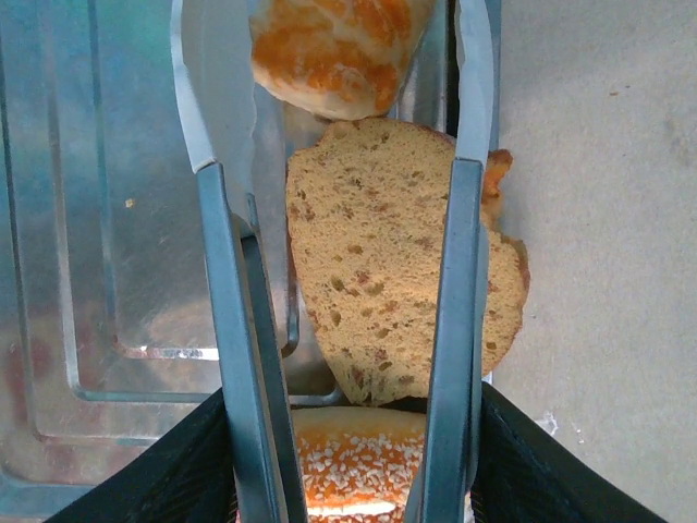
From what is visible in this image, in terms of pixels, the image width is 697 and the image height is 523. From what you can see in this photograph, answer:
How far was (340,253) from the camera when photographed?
6.52 inches

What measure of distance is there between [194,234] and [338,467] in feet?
0.383

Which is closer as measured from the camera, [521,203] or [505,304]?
[505,304]

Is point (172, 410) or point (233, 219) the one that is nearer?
point (233, 219)

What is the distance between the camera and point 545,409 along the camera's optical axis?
19.3 centimetres

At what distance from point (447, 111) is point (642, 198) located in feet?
0.302

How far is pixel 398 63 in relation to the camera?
147 millimetres

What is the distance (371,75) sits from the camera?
0.143m

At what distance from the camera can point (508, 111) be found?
0.593 ft

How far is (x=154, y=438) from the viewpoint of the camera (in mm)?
205

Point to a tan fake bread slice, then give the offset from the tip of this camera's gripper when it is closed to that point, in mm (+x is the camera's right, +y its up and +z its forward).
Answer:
(381, 283), offset (11, 23, 69)

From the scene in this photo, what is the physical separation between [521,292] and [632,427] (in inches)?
3.97

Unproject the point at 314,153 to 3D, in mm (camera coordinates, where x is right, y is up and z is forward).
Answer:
(-13, 40, 163)

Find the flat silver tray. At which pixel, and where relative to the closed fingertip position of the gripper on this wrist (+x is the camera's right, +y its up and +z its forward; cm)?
(110,218), offset (-11.1, 5.1, 10.0)

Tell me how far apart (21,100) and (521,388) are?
0.262m

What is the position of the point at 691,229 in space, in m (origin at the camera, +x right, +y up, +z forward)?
(0.147, 0.013, 0.181)

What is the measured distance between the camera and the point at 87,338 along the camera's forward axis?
20.1 centimetres

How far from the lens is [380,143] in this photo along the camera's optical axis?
0.519 feet

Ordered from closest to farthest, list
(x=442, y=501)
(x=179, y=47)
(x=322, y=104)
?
(x=442, y=501) → (x=179, y=47) → (x=322, y=104)
